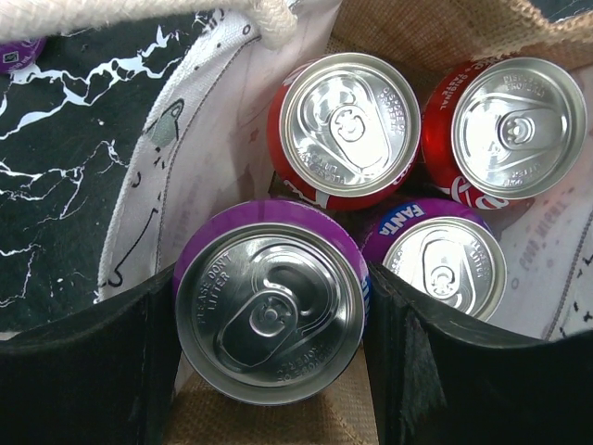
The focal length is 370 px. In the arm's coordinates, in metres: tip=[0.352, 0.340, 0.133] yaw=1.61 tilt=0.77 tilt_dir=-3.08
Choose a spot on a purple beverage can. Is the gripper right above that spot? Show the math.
Purple beverage can: at (271, 310)
Where the gripper would land: (277, 266)
Error right in the image ≈ 0.000 m
Error up in the image ≈ -0.002 m
Image right, in the arm's axes = (cos(yaw), sin(yaw)) = (cos(1.61), sin(1.61)) = (-0.039, 0.999)
Image up, in the arm's axes = (-sin(yaw), cos(yaw)) = (-0.999, -0.039)
Move = error right · image right + error up · image up = 0.000 · (-0.039, 0.999) + (-0.002) · (-0.999, -0.039) = (0.002, 0.000) m
Target = tip + move = (0.352, 0.340) + (0.002, 0.000) = (0.354, 0.340) m
Distance to move = √(0.002² + 0.000²) = 0.002 m
Lined up (within 0.02 m)? 0.002 < 0.02, so yes
